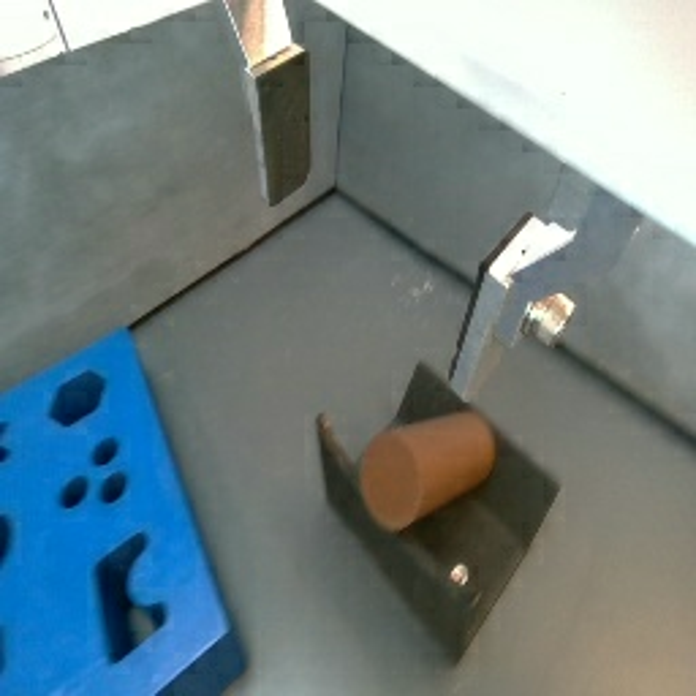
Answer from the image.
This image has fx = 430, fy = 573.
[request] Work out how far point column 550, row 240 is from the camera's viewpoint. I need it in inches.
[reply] Point column 550, row 240 has a depth from the camera of 3.8 in.
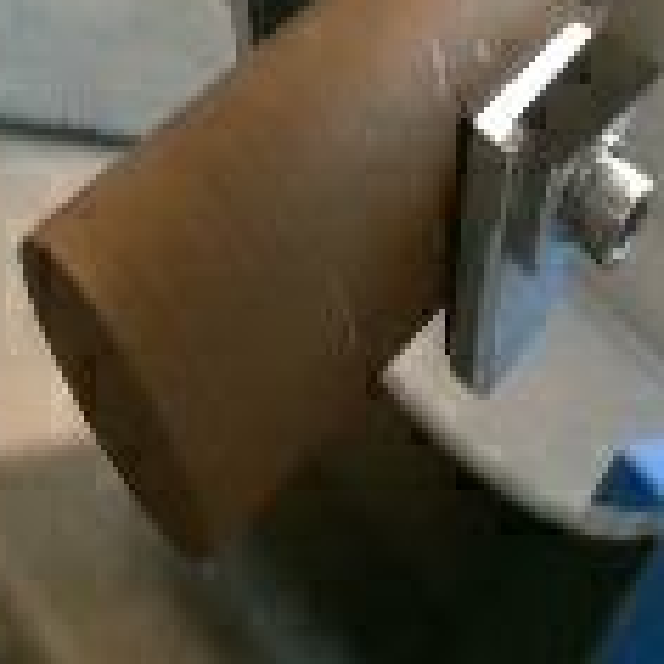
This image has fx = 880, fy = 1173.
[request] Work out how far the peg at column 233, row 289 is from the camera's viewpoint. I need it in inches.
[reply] The peg at column 233, row 289 has a depth from the camera of 4.0 in.
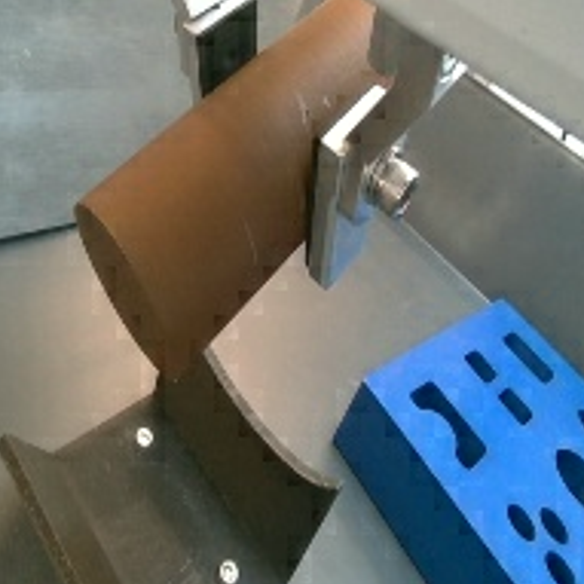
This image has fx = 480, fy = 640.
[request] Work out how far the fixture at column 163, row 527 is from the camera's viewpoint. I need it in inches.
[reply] The fixture at column 163, row 527 has a depth from the camera of 9.9 in.
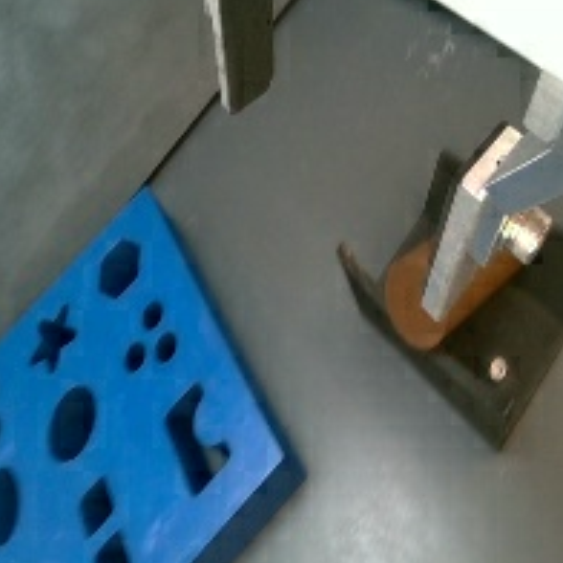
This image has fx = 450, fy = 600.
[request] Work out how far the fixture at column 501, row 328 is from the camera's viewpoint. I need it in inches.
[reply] The fixture at column 501, row 328 has a depth from the camera of 11.6 in.
